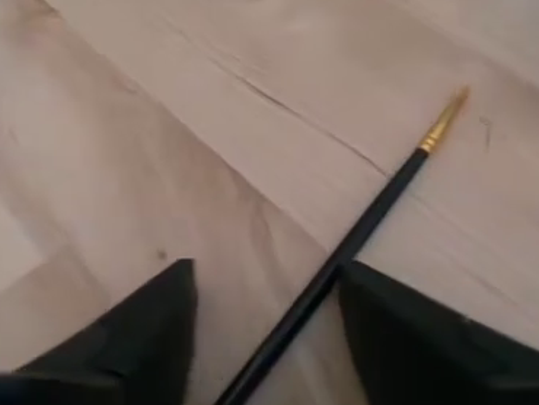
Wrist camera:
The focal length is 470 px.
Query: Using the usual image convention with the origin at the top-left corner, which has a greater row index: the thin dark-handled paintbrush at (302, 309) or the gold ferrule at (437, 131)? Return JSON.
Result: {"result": "the thin dark-handled paintbrush"}
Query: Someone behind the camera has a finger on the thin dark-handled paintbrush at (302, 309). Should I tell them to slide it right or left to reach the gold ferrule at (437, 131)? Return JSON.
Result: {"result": "right"}
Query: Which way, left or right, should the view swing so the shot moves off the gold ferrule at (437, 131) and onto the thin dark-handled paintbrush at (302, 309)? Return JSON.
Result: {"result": "left"}
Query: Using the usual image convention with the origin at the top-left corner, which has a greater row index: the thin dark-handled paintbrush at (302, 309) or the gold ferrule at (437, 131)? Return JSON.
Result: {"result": "the thin dark-handled paintbrush"}
